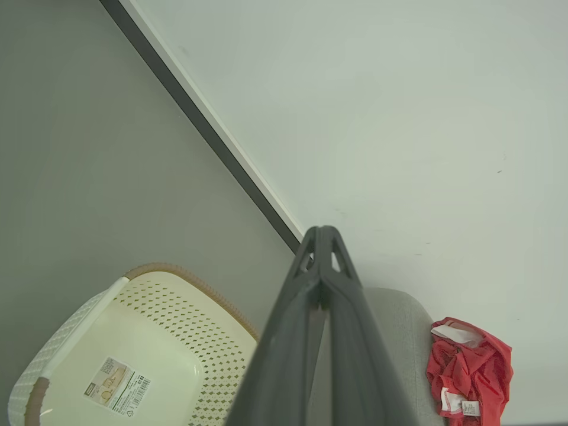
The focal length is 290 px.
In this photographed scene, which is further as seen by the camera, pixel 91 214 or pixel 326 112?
pixel 326 112

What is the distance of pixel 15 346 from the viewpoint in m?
0.353

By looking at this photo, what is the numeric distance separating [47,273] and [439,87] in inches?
27.60

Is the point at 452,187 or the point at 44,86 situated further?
the point at 452,187

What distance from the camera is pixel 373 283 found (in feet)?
2.736

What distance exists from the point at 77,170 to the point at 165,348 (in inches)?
12.64

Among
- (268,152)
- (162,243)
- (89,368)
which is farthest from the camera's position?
(268,152)

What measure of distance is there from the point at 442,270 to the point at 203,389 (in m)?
0.654

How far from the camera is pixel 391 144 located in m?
0.596

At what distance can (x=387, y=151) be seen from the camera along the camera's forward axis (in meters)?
0.608

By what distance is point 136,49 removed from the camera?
625 mm

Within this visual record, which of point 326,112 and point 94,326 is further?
point 326,112

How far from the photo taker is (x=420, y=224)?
68.4cm

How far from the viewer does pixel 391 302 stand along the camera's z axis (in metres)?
0.667

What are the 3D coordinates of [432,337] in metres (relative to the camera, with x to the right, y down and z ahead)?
(0.346, 0.290, 0.611)

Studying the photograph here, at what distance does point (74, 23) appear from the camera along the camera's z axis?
0.547m

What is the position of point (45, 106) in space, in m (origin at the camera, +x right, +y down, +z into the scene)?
(-0.365, -0.163, 0.470)

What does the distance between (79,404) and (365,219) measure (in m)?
0.639

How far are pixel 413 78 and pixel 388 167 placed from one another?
184mm

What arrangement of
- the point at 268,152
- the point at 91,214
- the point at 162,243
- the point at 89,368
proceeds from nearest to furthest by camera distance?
the point at 89,368 → the point at 91,214 → the point at 162,243 → the point at 268,152

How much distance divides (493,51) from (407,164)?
0.827 ft

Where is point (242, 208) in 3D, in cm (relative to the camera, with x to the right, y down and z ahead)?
(-10.2, -1.2, 75.3)

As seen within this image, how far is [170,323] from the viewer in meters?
0.480
